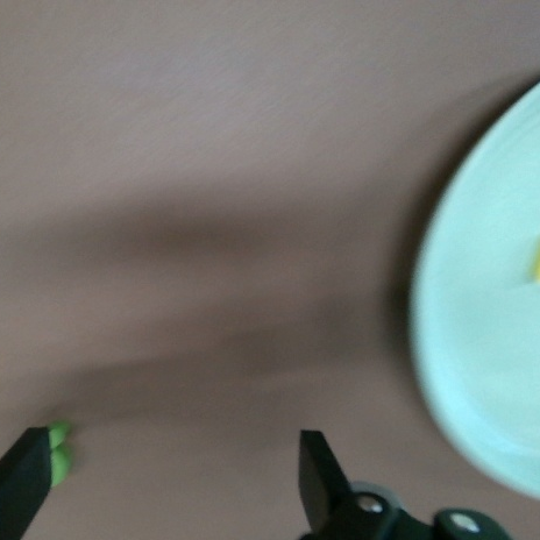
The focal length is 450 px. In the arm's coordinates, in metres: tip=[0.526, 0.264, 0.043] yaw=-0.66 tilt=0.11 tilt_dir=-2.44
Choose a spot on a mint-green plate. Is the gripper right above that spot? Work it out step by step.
Mint-green plate: at (494, 331)
Where the gripper would land: (187, 383)
Offset right in the image ≈ 0.137 m
Offset up in the image ≈ 0.028 m
Image right, in the arm's axes = (cos(yaw), sin(yaw)) = (cos(-0.66), sin(-0.66)) = (0.790, -0.613)
Image up, in the arm's axes = (-sin(yaw), cos(yaw)) = (0.613, 0.790)
Move = offset right × image right + offset up × image up = 0.137 × (0.790, -0.613) + 0.028 × (0.613, 0.790) = (0.125, -0.062) m
Goal = tip + move = (0.526, 0.264) + (0.125, -0.062) = (0.651, 0.202) m
Distance to move = √(0.125² + (-0.062)²) = 0.140 m
Lined up (within 0.02 m)? 0.140 ≥ 0.02, so no
